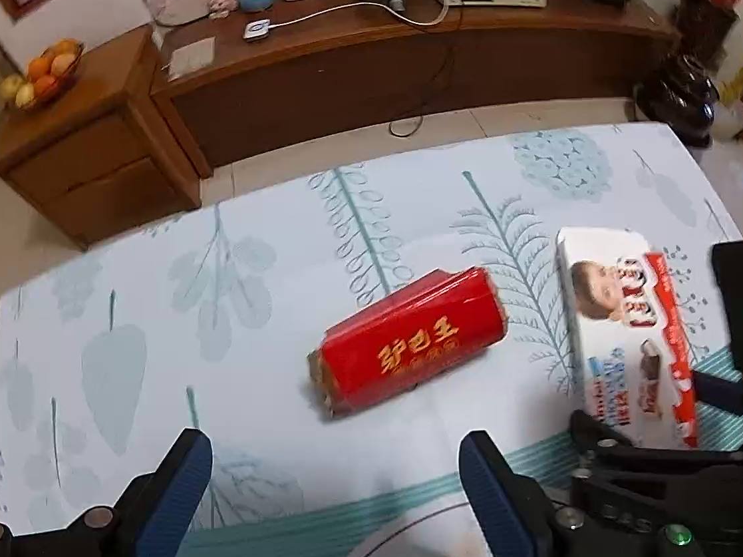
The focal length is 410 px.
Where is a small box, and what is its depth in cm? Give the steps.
Position in the image: (408, 341)
Opposite edges: (384, 297), (425, 382)
Apparent size = sqrt((425 - 384)^2 + (382 - 297)^2) = 94 px
Physical size ≈ 4.8 cm
Distance = focal length * physical size / apparent size = 410 * 4.8 / 94 = 20.9 cm
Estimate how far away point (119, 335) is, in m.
0.265
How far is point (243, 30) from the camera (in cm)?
103.0
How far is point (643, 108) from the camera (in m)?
1.143
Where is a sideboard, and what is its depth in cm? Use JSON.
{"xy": [348, 71], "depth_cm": 105.0}
